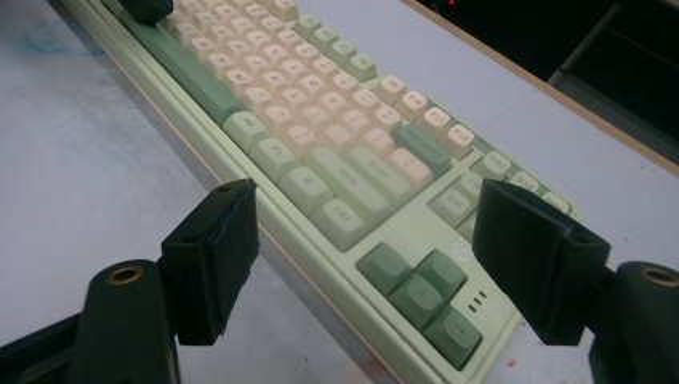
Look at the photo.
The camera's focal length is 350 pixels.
In this photo, does the spot at (x=479, y=76) lie less than 90 centimeters from the point the shot was taken from?
Yes.
is the arrow keys located at (x=425, y=292) further away than 20 centimeters from cam
No.
How much farther into the scene does the spot at (x=663, y=208) lie than the spot at (x=562, y=365) (cm)?
13.1 centimeters.
please estimate depth for the spot at (x=498, y=173)
[cm]
19.9 centimeters.
